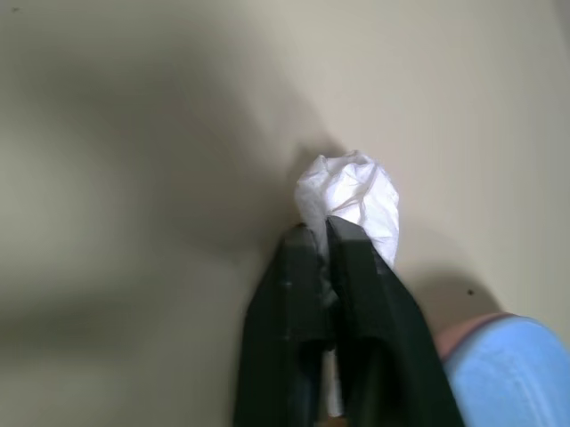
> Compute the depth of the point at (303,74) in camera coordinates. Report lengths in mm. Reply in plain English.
The camera sees the point at (303,74) at a depth of 133 millimetres.
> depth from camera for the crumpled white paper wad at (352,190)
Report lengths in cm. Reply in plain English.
The crumpled white paper wad at (352,190) is at a depth of 10.8 centimetres.
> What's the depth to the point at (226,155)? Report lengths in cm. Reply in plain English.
The z-distance from the camera to the point at (226,155) is 10.7 centimetres.
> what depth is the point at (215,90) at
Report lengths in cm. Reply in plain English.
The depth of the point at (215,90) is 10.8 centimetres.
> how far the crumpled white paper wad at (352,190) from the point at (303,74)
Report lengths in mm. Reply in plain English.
Taking depth into account, the crumpled white paper wad at (352,190) and the point at (303,74) are 54 millimetres apart.
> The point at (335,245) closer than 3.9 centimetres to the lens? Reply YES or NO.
NO
